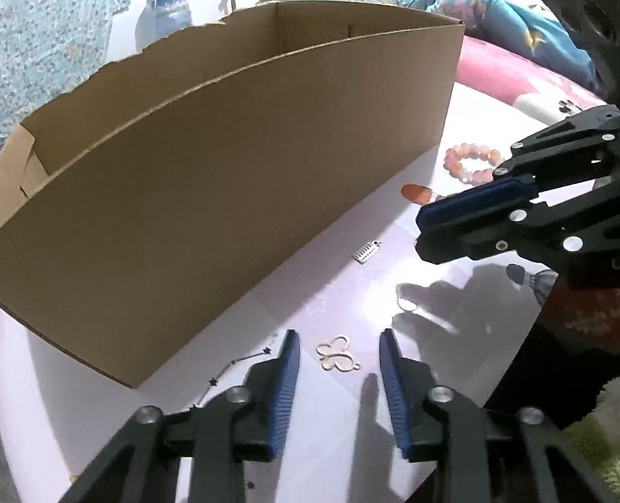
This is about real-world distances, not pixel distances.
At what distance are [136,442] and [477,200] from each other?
0.151m

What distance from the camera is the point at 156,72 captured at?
228 millimetres

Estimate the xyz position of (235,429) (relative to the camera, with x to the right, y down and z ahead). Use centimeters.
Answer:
(-2.1, 4.6, 6.8)

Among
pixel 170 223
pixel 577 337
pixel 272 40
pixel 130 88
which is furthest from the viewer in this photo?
pixel 272 40

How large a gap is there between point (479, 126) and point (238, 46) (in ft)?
0.868

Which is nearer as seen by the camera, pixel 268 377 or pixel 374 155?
pixel 268 377

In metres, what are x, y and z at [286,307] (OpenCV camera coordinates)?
(-0.013, 0.029, 0.159)

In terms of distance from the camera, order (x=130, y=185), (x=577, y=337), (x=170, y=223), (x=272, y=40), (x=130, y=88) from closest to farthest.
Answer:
(x=130, y=185) → (x=170, y=223) → (x=577, y=337) → (x=130, y=88) → (x=272, y=40)

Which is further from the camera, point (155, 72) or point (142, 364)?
point (155, 72)

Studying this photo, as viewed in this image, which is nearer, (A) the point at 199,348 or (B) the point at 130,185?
(B) the point at 130,185

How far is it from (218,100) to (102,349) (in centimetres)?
10.9

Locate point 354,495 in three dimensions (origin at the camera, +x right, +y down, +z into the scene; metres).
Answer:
(0.016, 0.104, 0.099)

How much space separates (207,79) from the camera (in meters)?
0.271

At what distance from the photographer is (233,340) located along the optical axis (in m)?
0.149

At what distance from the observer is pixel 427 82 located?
0.167m

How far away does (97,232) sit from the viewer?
80 millimetres

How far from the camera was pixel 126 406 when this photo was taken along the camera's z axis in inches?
5.02

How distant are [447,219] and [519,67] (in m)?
0.445

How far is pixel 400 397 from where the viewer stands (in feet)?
0.255

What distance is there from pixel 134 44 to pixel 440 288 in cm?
214.8

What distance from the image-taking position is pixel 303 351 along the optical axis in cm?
14.3

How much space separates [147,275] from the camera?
0.348 ft

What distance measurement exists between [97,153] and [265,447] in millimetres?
89
